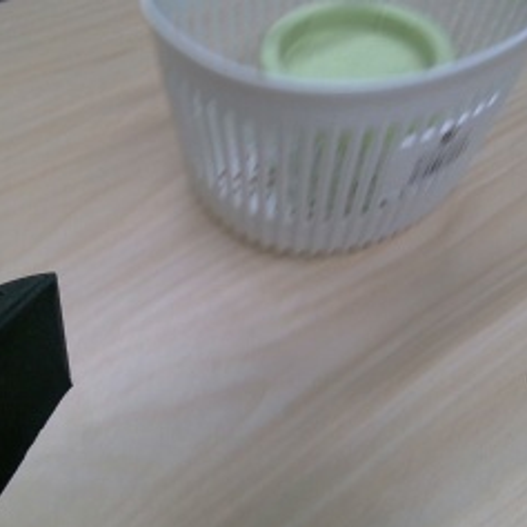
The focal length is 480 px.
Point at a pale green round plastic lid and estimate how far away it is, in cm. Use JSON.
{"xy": [334, 41], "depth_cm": 24.3}
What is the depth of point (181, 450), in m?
0.185
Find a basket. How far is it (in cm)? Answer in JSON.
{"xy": [323, 161], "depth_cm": 17.4}
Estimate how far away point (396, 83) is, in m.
0.146
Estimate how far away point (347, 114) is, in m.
0.154
